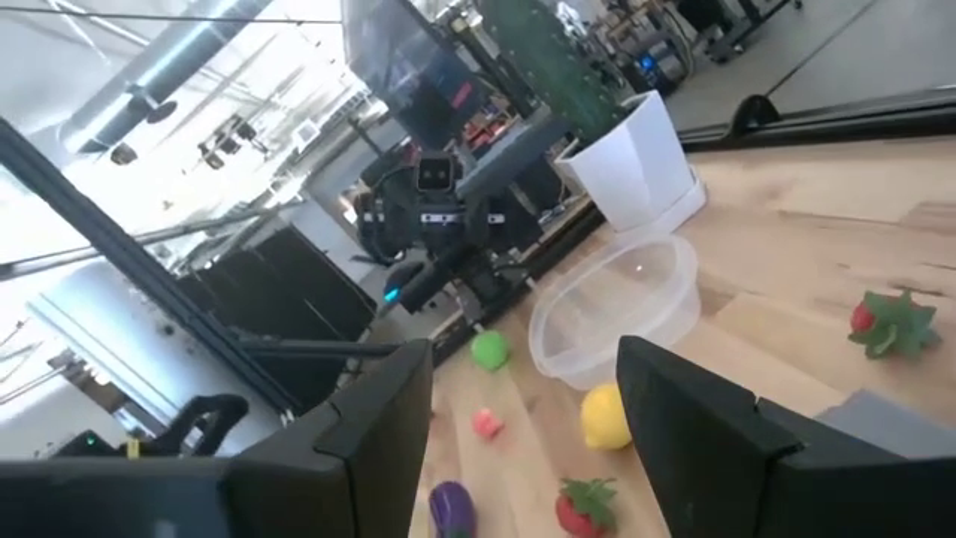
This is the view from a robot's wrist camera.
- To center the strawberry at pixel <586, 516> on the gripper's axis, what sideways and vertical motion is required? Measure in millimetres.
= right 55, down 194
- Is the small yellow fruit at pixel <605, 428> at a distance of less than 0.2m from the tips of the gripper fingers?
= No
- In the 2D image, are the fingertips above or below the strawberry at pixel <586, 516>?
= Above
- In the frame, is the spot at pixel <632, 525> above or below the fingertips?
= Below
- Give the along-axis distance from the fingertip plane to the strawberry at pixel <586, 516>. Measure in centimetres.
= 13.3
